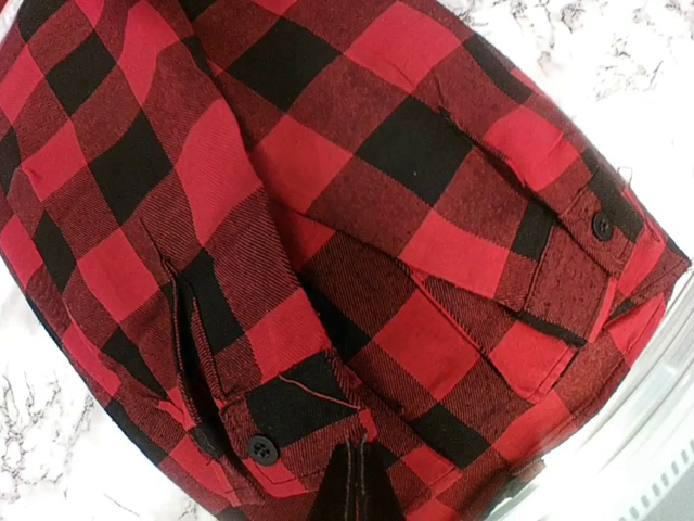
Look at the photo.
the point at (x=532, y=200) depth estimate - 5 inches
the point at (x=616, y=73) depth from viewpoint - 6 inches
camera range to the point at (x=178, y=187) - 5 inches
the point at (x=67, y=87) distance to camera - 5 inches
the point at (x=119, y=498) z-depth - 6 inches
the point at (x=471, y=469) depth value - 6 inches
